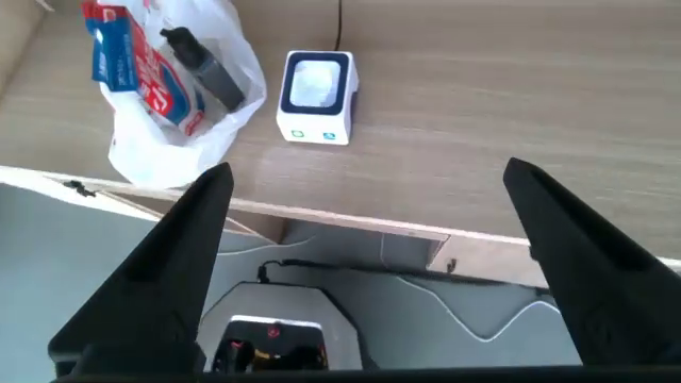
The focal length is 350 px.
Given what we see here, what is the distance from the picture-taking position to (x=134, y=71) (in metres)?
0.41

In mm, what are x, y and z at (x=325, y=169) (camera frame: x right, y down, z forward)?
(-22, -29, 486)

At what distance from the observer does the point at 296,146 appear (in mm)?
505

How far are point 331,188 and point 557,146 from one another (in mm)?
301

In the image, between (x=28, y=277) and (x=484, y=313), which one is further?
(x=28, y=277)

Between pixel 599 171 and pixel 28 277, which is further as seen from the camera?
pixel 28 277

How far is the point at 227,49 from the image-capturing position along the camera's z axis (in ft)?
1.79

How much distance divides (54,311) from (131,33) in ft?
4.21

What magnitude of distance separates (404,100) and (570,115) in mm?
221

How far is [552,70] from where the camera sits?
0.49m

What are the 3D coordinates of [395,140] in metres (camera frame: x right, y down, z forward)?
(0.076, -0.069, 0.486)

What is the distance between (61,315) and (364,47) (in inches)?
55.90

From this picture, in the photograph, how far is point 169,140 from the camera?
0.48 meters

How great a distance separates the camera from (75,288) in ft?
4.15

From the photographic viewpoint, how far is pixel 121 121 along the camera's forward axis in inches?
16.73

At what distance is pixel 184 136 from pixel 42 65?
38.1 centimetres

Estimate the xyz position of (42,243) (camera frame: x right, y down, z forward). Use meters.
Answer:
(-1.180, 0.208, 1.358)

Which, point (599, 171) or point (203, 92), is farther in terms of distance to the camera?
point (203, 92)

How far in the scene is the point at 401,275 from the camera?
110.7 centimetres

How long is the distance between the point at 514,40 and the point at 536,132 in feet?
0.50

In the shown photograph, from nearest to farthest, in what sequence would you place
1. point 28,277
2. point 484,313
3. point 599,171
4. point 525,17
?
point 599,171
point 525,17
point 484,313
point 28,277

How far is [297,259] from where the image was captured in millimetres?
1168

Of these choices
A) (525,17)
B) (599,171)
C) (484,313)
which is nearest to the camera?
(599,171)
